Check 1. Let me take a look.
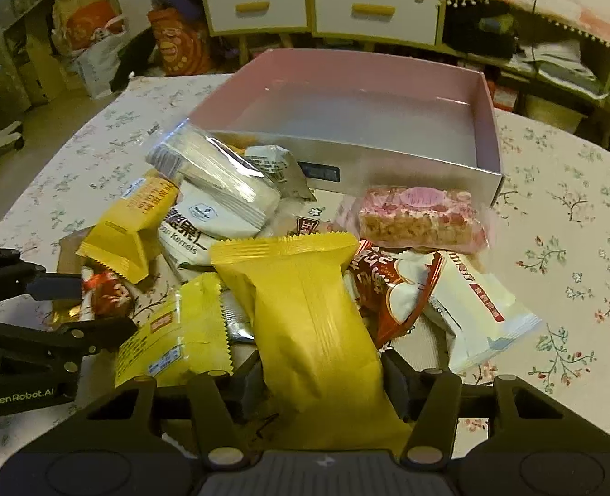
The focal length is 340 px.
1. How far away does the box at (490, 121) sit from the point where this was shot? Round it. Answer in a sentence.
The camera is separated from the box at (490, 121) by 24 cm.
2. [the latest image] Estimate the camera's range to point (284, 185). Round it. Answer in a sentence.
From where the picture was taken, point (284, 185) is about 23 cm away.
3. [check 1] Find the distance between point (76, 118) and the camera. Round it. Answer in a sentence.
The picture puts point (76, 118) at a depth of 129 cm.
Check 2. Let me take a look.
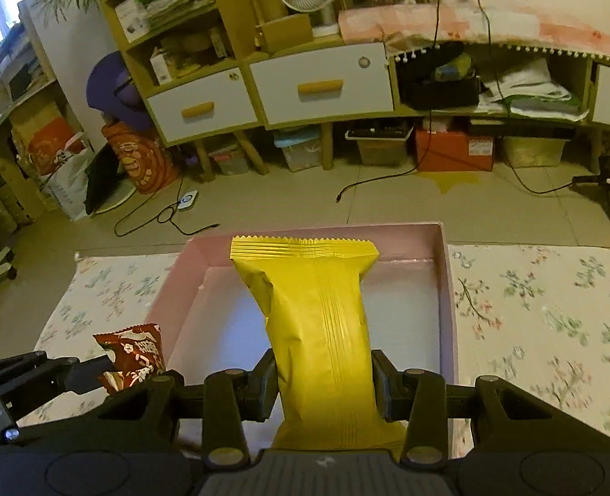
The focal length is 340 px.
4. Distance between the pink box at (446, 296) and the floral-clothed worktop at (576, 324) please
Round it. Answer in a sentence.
The 3D distance between the pink box at (446, 296) and the floral-clothed worktop at (576, 324) comes to 13 cm.
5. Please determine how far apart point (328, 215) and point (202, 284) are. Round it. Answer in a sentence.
The distance from point (328, 215) to point (202, 284) is 61 cm.
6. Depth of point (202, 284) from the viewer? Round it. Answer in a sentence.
The estimated depth of point (202, 284) from the camera is 36 cm.
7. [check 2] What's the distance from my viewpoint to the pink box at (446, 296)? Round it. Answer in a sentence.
The estimated depth of the pink box at (446, 296) from the camera is 23 cm.
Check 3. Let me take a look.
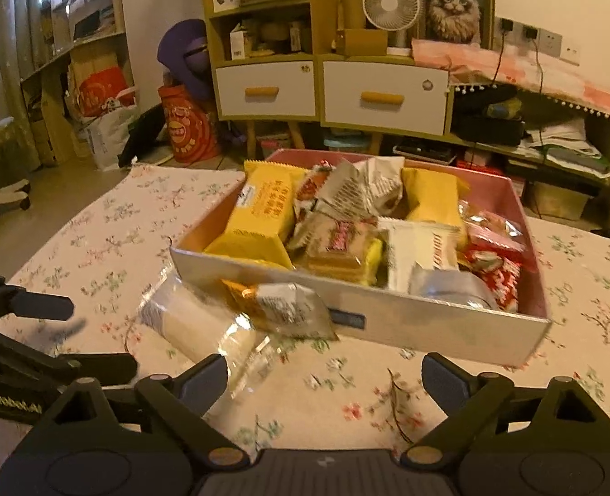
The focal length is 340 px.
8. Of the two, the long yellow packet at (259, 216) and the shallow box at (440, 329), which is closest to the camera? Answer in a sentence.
Between the long yellow packet at (259, 216) and the shallow box at (440, 329), the one more in the foreground is the shallow box.
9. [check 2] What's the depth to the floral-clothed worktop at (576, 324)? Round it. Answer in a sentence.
The camera sees the floral-clothed worktop at (576, 324) at a depth of 21 cm.
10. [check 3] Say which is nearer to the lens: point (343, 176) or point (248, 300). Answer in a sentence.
Point (343, 176) and point (248, 300) differ in depth, and the closer of them is point (248, 300).
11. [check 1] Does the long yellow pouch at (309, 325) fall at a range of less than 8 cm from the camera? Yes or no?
no
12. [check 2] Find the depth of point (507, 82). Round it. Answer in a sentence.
The camera is separated from point (507, 82) by 69 cm.
